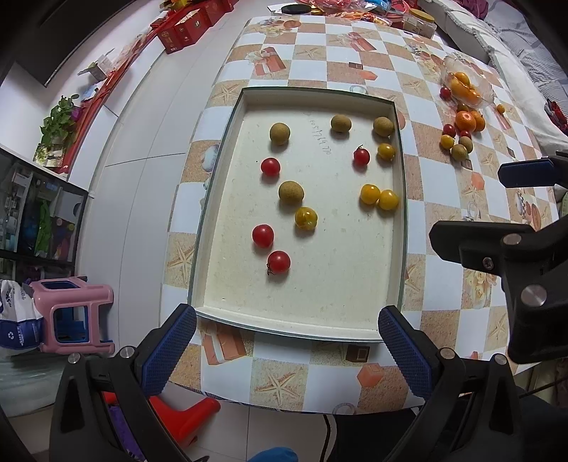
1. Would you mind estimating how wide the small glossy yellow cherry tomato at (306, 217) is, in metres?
0.023 m.
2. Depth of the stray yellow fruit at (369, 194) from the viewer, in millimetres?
219 mm.
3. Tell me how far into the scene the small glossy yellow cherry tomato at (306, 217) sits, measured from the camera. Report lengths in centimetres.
21.9 cm.
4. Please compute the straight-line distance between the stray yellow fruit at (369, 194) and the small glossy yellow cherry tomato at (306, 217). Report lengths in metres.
0.074 m.
